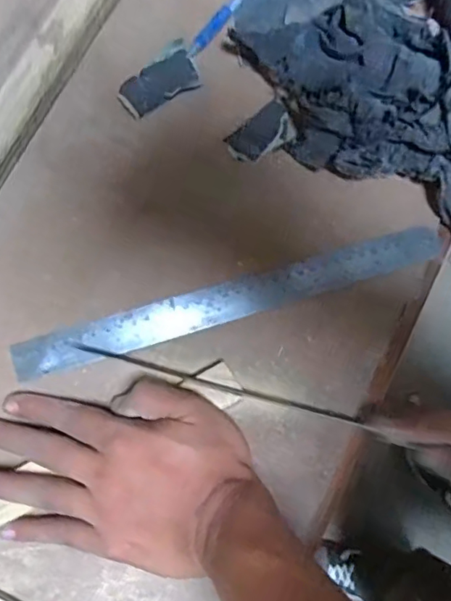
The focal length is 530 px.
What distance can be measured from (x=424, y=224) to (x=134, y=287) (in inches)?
9.02

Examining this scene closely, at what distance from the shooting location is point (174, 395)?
1.126 feet

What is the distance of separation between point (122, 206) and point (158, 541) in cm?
23.3

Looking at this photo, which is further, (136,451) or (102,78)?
(102,78)

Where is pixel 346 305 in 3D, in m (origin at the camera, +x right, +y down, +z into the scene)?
(0.091, 0.004, 0.398)

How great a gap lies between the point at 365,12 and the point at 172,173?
0.623ft

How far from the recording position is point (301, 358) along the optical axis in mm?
386

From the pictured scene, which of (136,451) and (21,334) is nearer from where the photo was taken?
(136,451)

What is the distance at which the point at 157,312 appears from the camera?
1.253 ft

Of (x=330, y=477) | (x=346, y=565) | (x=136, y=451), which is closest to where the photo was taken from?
(x=136, y=451)

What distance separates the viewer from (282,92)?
41.8 centimetres

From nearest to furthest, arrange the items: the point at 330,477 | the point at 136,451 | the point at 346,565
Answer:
the point at 136,451
the point at 330,477
the point at 346,565

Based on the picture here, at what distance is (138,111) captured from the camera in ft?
1.337

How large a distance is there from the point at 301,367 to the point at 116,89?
0.842 feet

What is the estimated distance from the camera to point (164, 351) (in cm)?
37.9

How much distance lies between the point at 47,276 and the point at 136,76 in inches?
6.69

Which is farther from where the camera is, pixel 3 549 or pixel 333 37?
pixel 333 37

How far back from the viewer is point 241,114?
0.417m

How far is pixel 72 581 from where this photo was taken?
347 millimetres

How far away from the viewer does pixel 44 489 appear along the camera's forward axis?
1.091 feet

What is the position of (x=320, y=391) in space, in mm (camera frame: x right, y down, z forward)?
(69, 66, 382)

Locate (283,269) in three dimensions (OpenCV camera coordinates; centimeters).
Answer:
(4.4, -2.4, 39.7)

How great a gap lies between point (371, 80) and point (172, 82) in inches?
5.94
